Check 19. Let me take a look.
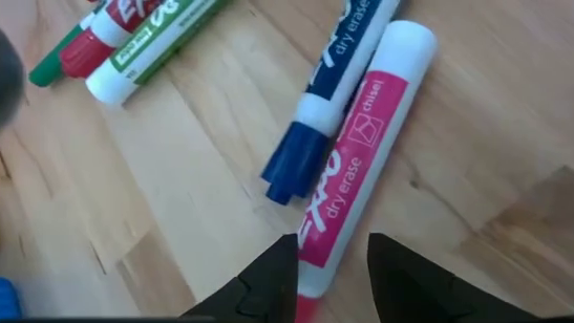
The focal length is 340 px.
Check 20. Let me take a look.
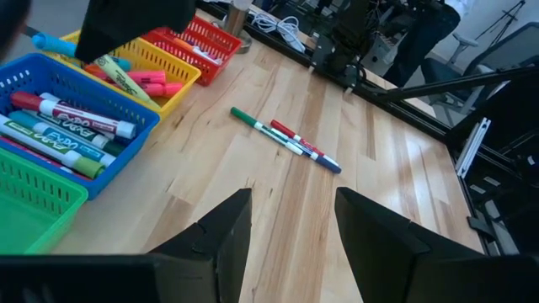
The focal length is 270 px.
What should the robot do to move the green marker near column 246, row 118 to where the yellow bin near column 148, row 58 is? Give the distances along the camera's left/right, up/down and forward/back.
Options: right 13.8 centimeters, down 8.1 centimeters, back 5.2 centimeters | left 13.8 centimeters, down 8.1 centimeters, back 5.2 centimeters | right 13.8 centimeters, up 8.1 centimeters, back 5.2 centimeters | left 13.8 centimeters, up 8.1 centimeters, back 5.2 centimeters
left 13.8 centimeters, up 8.1 centimeters, back 5.2 centimeters

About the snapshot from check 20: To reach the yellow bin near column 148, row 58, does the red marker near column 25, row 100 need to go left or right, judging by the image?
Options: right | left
right

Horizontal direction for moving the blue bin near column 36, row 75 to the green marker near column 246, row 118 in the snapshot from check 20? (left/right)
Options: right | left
right

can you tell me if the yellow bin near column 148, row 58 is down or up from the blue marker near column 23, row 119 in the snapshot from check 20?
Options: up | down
up

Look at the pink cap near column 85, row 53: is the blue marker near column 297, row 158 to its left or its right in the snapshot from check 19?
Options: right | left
right

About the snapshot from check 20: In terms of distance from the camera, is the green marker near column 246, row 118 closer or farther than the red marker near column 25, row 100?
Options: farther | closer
farther

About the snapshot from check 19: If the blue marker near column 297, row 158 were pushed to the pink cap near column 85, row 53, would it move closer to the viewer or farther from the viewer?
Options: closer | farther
farther

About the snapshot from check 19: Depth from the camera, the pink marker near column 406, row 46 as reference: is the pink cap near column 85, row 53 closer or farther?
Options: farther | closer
farther

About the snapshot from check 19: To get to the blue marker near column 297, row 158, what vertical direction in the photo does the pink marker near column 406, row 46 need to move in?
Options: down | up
down

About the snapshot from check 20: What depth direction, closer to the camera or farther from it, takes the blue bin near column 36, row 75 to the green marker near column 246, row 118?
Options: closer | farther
farther

